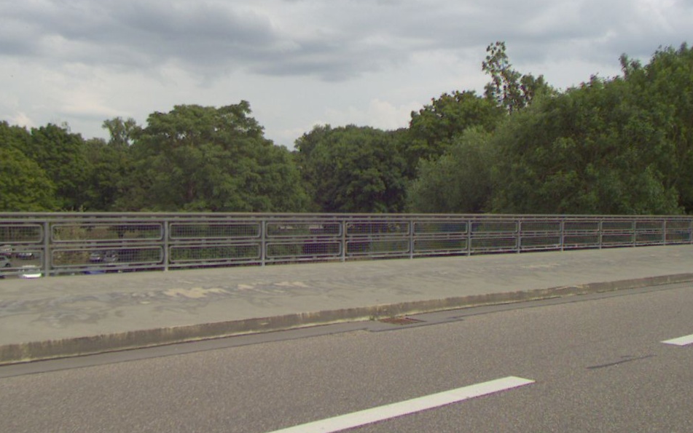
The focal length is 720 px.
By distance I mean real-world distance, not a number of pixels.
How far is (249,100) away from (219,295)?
53.3 m

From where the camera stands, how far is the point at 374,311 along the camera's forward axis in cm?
1026

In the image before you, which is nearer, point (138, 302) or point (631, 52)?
point (138, 302)

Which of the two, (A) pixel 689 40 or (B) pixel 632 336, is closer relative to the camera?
(B) pixel 632 336

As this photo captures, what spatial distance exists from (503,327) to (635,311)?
3.16 meters

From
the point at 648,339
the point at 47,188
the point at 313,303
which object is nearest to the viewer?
the point at 648,339

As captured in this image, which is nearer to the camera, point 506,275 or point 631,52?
point 506,275

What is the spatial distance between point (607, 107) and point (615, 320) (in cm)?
2183

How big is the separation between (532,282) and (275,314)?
6250mm

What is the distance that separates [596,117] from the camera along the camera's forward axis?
30190 millimetres

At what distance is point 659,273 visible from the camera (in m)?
16.2

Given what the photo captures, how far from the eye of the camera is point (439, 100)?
262 feet

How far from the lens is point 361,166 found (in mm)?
79001

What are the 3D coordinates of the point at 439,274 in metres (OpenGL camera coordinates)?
(1.75, -1.08, -14.19)

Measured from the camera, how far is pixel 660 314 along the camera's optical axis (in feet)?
37.1

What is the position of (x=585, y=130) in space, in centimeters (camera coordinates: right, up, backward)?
(1026, 360, -3286)

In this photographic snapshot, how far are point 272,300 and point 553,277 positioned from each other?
6732 millimetres

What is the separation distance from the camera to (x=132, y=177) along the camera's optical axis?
62211 millimetres

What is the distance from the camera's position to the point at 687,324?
10.3 meters

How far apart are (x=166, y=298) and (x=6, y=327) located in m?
2.63

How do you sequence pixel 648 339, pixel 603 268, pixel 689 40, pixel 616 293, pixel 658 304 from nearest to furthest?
pixel 648 339 → pixel 658 304 → pixel 616 293 → pixel 603 268 → pixel 689 40

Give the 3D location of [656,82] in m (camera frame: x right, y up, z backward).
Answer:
(12.33, 5.19, -30.65)

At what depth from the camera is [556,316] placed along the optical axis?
1067 cm
